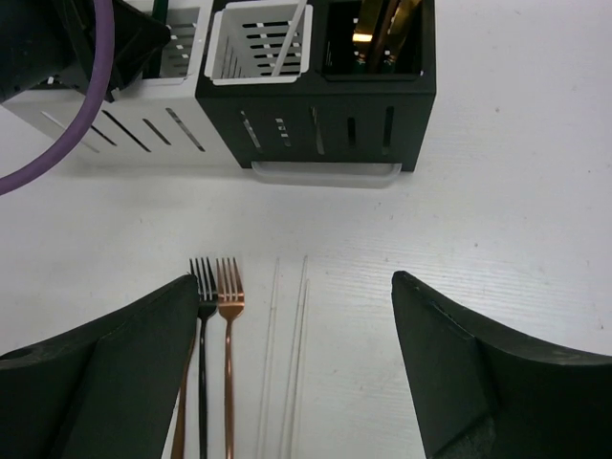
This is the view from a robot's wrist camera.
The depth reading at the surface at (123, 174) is 44.2 centimeters.
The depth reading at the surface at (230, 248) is 39.6 centimeters.
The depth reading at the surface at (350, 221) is 38.6 centimeters.
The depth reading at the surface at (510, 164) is 38.1 centimeters.
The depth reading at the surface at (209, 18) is 32.1 centimeters.
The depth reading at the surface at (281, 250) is 38.7 centimeters.
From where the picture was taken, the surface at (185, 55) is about 38.0 centimeters away.
